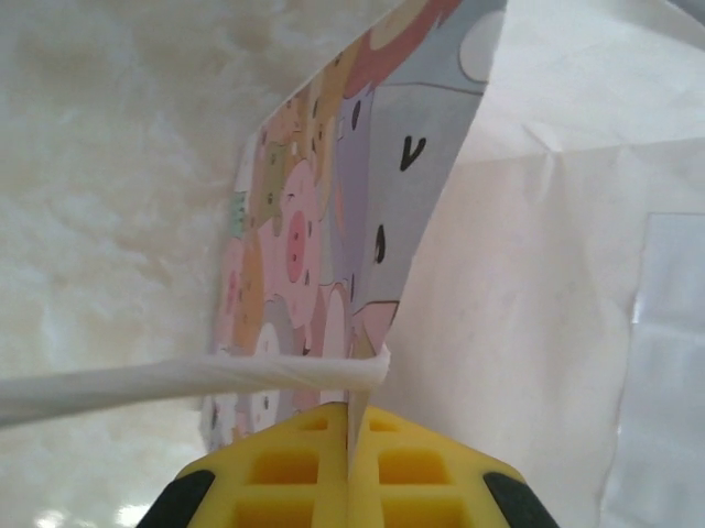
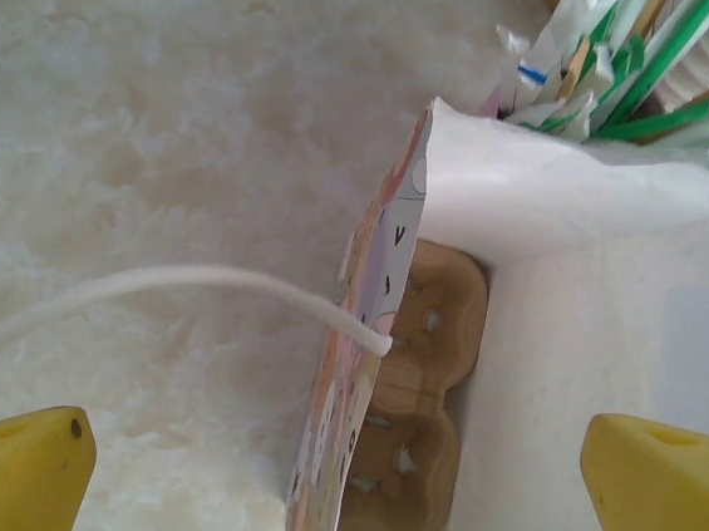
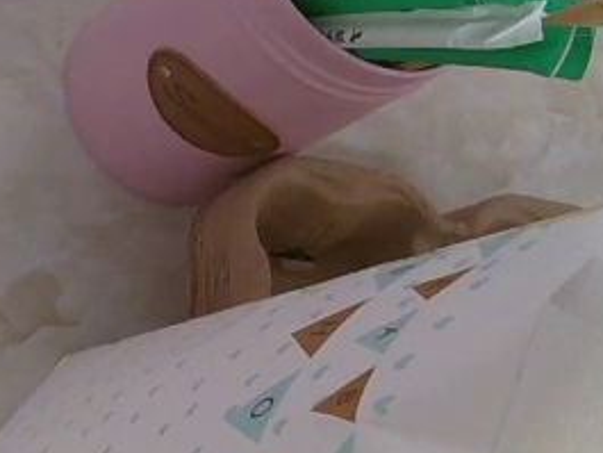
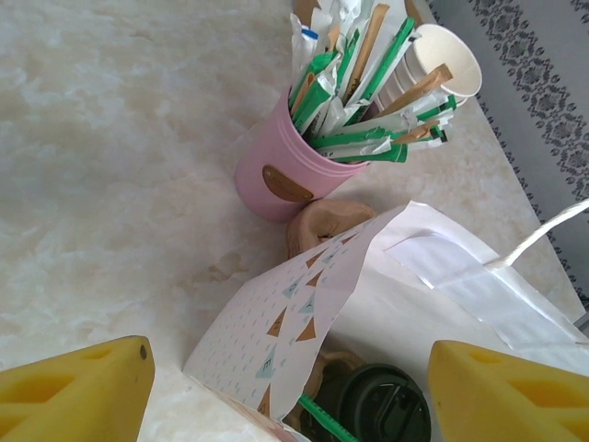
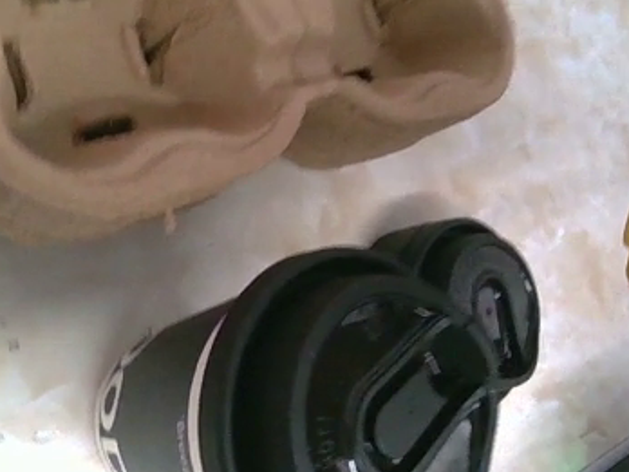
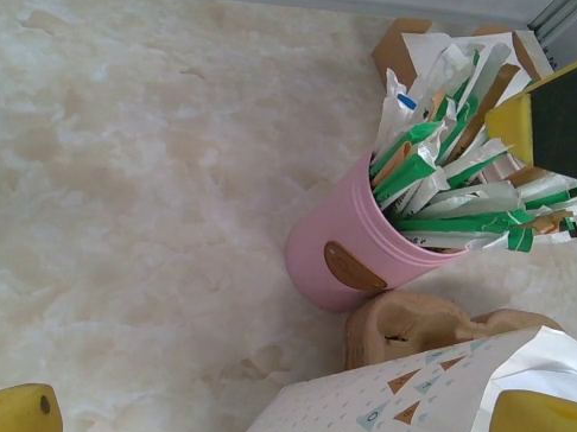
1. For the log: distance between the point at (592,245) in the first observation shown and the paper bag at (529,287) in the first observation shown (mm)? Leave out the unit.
64
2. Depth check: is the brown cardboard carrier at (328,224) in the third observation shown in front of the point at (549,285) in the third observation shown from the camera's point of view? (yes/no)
no
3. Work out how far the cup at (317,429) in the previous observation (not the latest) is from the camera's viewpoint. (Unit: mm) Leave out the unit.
156
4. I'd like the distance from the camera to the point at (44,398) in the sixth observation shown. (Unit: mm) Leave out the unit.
85
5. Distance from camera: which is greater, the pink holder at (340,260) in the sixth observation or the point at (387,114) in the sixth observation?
pink holder at (340,260) in the sixth observation
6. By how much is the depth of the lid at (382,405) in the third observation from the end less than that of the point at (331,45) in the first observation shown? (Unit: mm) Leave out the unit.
106
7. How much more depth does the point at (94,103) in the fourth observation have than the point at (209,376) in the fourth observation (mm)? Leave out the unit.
162
